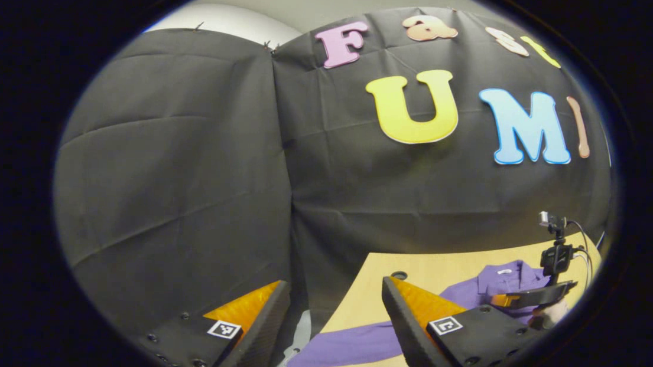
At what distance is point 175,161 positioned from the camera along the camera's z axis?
57.2 centimetres

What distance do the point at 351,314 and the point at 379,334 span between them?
0.393 feet

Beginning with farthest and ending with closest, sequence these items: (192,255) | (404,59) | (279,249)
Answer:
(279,249), (404,59), (192,255)

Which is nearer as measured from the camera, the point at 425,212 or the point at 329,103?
the point at 425,212

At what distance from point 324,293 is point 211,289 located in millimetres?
732

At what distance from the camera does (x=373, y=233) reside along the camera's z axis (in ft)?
2.689

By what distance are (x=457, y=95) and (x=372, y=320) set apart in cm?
95.5

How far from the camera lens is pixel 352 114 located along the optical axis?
84.2cm

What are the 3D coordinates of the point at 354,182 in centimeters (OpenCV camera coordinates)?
(12.9, -0.8, 85.2)

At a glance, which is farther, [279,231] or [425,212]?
[279,231]

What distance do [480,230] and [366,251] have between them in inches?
21.55

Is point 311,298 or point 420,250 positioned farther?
point 311,298

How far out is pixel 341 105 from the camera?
86.3cm

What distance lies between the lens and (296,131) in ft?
3.283

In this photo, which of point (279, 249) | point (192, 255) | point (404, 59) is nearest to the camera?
point (192, 255)

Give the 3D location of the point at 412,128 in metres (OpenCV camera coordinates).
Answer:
(0.348, -0.265, 0.693)

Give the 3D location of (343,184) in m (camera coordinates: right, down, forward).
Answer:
(0.080, 0.004, 0.884)

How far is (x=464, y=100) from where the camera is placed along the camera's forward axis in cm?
54.2

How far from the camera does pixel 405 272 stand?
0.570 m

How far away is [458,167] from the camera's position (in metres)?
0.598

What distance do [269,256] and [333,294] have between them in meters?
0.512

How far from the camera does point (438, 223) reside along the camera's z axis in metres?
0.656

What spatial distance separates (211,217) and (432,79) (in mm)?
1149
